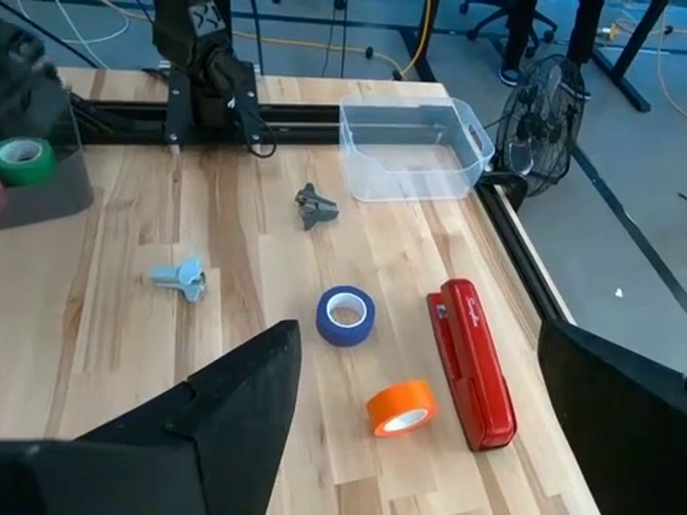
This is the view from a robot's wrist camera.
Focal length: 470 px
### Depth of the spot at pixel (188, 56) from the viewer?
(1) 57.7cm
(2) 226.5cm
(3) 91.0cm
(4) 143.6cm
(1) 57.7cm

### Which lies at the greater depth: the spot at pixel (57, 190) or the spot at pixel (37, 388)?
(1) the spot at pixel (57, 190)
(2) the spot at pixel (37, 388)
(1) the spot at pixel (57, 190)

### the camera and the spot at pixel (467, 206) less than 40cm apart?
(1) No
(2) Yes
(1) No

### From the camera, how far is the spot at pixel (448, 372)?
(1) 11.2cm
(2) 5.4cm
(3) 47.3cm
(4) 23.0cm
(3) 47.3cm

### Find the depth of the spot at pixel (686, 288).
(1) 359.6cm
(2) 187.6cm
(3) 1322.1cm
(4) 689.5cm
(2) 187.6cm

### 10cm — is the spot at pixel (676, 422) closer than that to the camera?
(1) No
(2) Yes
(2) Yes

